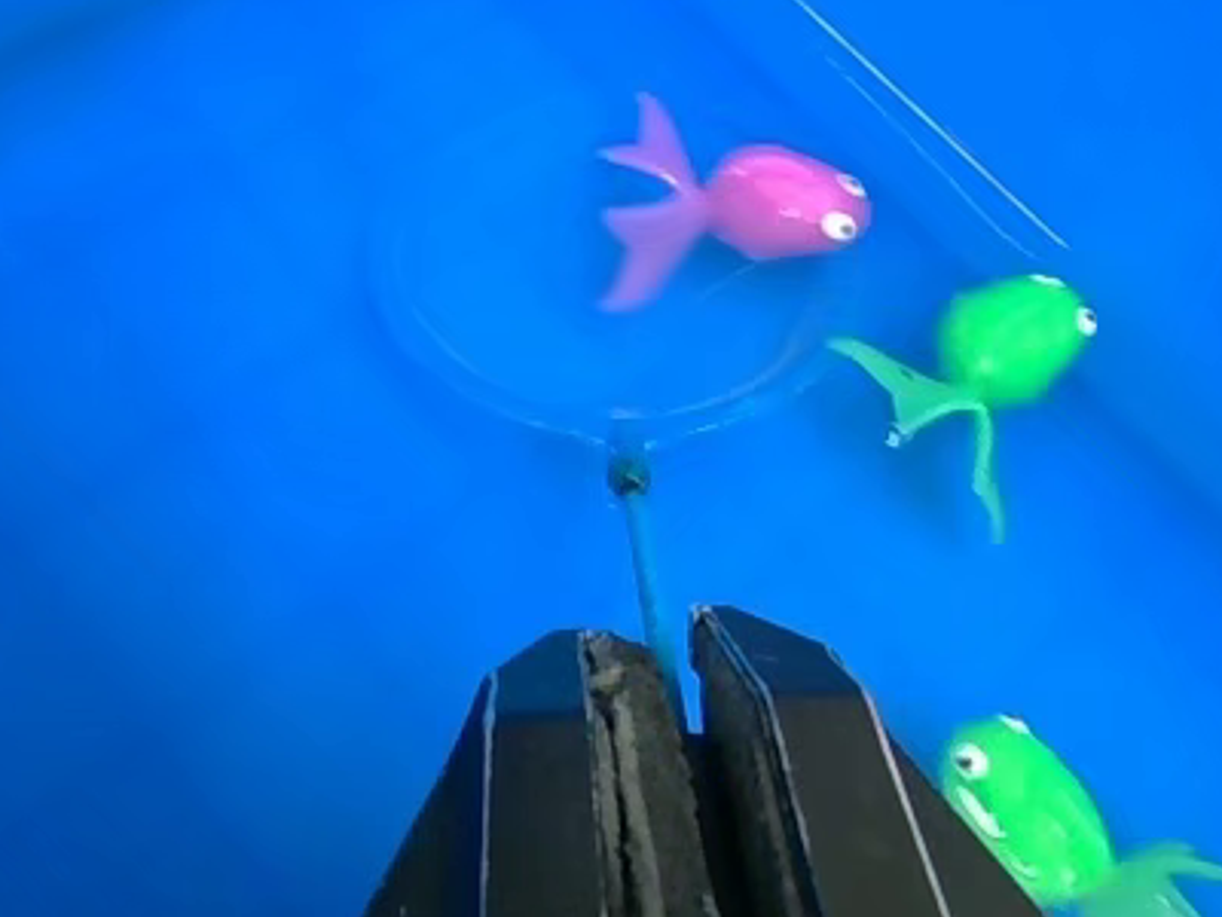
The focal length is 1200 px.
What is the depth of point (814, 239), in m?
0.170
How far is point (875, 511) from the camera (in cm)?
16.5
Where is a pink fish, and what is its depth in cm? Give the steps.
Location: (759, 200)
Opposite edges: (648, 203), (868, 208)
Apparent span = sqrt((868 - 648)**2 + (208 - 203)**2) = 220 px
True span ~ 3.2 cm
Depth = focal length * true span / apparent span = 1200 * 3.2 / 220 = 17.5 cm
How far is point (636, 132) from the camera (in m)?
0.183
